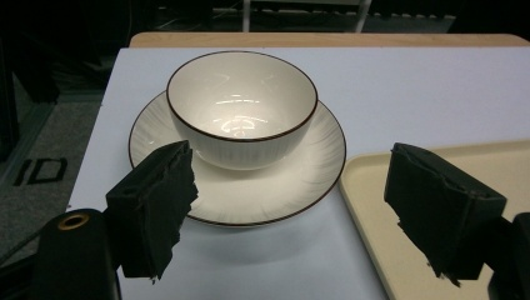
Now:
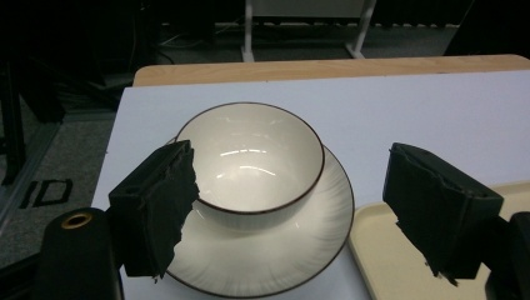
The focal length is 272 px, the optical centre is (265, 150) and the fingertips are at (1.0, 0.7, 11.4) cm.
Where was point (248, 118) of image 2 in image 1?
[242, 67]
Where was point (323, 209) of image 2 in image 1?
[315, 158]
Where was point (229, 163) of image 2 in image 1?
[224, 110]
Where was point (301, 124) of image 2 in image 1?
[296, 71]
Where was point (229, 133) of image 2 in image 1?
[223, 83]
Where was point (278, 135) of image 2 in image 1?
[272, 84]
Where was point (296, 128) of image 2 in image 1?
[291, 75]
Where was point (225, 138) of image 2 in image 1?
[220, 87]
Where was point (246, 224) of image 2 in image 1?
[239, 154]
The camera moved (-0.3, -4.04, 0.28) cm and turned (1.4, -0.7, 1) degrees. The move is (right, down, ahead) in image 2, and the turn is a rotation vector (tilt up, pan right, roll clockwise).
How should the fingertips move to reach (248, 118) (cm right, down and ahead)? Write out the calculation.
Same point in image 1: (242, 67)
Lens distortion: small
With the camera's turn undone = (242, 67) rotated by (-1.4, 0.7, -1) degrees = (244, 75)
Shift in y = 75 − 118 = -43 px
Pixels from centre = 75 − 150 = -75 px
Depth = (focal length × move down − pixels from centre × move ahead) ÷ shift = (272 × (-4.04) − (-75) × 0.28) ÷ (-43) = (-1098.88 − (-21)) ÷ (-43) = -1077.88 ÷ (-43) = 25.1 cm
Right of the camera = (x − centre x) × depth ÷ focal length = (248 − 265) × 25.1 ÷ 272 = -1.6 cm
Down from the camera = (y − centre y) × depth ÷ focal length = (118 − 150) × 25.1 ÷ 272 = -3.0 cm
Offset = (right, down, depth) − fingertips = (-1.6, -3.0, 25.1) − (1.0, 0.7, 11.4) = (-2.6, -3.7, 13.7) cm
Would closing now pinch that exact spot? no
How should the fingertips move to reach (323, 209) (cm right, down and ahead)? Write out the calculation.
Same point in image 1: (315, 158)
Lens distortion: small
With the camera's turn undone = (315, 158) rotated by (-1.4, 0.7, -1) degrees = (319, 164)
Shift in y = 164 − 209 = -45 px
Pixels from centre = 164 − 150 = 14 px
Depth = (focal length × move down − pixels from centre × move ahead) ÷ shift = (272 × (-4.04) − 14 × 0.28) ÷ (-45) = (-1098.88 − 3.92) ÷ (-45) = -1102.8 ÷ (-45) = 24.5 cm
Right of the camera = (x − centre x) × depth ÷ focal length = (323 − 265) × 24.5 ÷ 272 = 5.2 cm
Down from the camera = (y − centre y) × depth ÷ focal length = (209 − 150) × 24.5 ÷ 272 = 5.3 cm
Offset = (right, down, depth) − fingertips = (5.2, 5.3, 24.5) − (1.0, 0.7, 11.4) = (4.2, 4.6, 13.1) cm
Would closing now pinch that exact spot? no
